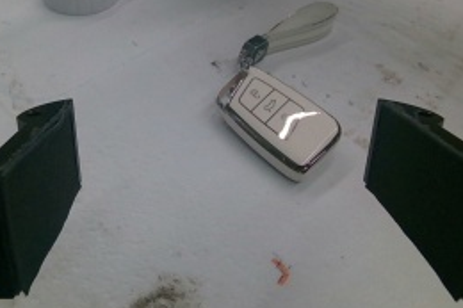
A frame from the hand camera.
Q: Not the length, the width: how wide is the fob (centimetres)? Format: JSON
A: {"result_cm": 3.9}
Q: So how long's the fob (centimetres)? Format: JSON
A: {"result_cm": 6.3}
